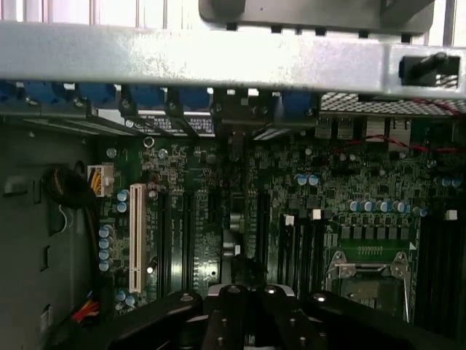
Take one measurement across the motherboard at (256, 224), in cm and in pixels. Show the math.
Real size ≈ 27.2 cm
Edge pixels: (100, 221), (420, 228)
Size in the image = √((420 - 100)² + (228 - 221)²) = 320 px
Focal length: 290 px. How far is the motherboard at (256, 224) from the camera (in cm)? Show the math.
Depth = focal length · real size / size in the image = 290 · 27.2 / 320 = 24.6 cm
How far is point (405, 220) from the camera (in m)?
0.246
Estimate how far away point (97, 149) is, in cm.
23.2
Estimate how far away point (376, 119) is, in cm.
21.1
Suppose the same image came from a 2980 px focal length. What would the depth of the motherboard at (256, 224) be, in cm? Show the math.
Depth = focal length · real size / size in the image = 2980 · 27.2 / 320 = 253.3 cm
